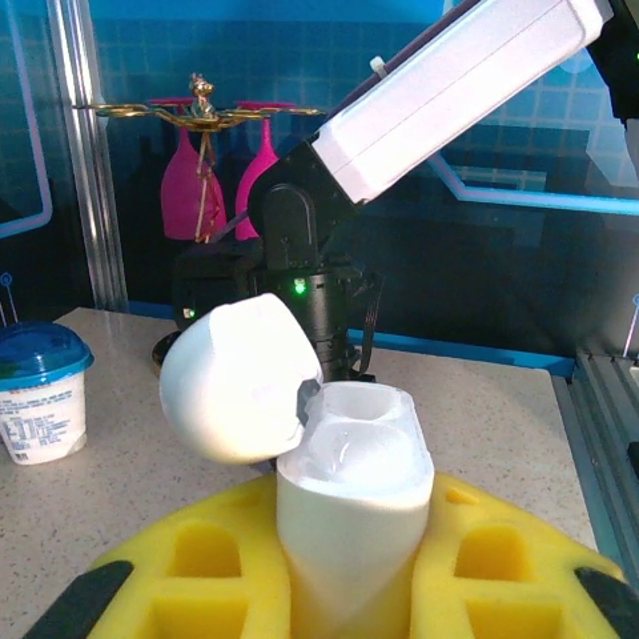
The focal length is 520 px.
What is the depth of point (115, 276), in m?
0.830
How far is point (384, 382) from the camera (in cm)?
63.4
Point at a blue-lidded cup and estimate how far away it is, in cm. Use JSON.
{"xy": [28, 366], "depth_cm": 43.3}
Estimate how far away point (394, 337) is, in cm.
77.3
